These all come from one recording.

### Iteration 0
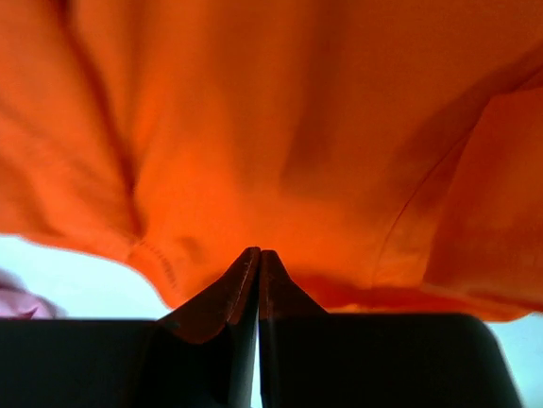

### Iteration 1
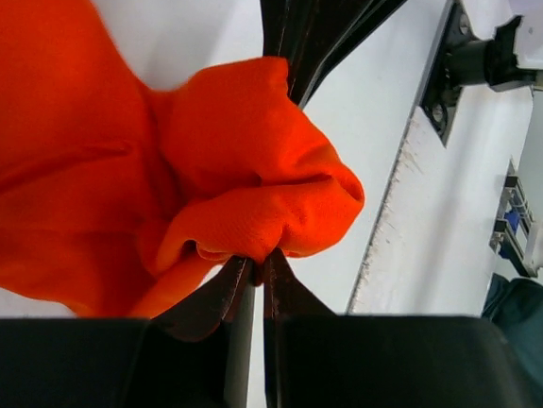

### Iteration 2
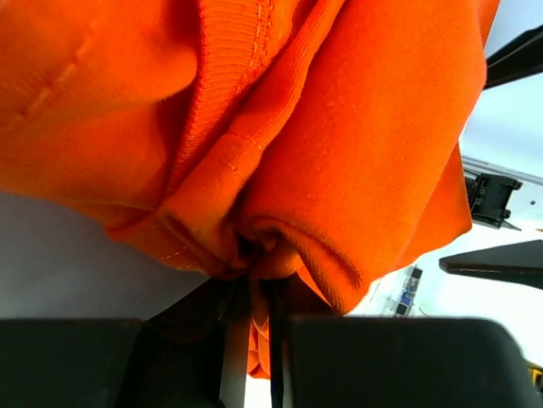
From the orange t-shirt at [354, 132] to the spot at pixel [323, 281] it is 3.8 cm.
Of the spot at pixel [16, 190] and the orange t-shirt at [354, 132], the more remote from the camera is the orange t-shirt at [354, 132].
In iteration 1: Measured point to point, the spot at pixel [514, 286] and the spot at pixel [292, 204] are 123.2 cm apart.
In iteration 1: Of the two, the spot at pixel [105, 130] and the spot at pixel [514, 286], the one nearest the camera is the spot at pixel [105, 130].
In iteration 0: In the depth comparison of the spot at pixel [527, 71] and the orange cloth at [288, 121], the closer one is the spot at pixel [527, 71].
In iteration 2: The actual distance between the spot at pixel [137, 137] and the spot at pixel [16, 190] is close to 2.4 cm.
